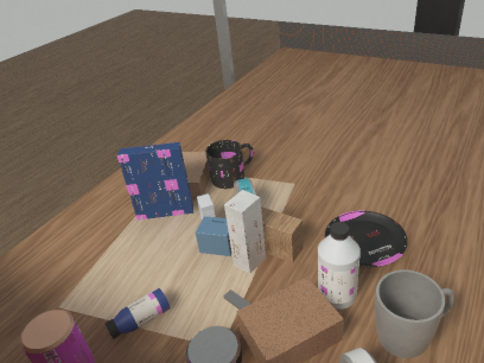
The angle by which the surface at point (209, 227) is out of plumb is 90 degrees.
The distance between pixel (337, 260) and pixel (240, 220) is 7.2 inches.
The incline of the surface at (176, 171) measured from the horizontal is 90 degrees.
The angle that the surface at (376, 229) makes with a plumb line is 89 degrees.
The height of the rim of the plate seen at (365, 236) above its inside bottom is 0.5 inches.
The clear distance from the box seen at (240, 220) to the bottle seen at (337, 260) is 5.0 inches.
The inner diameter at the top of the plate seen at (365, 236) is 6.3 inches.
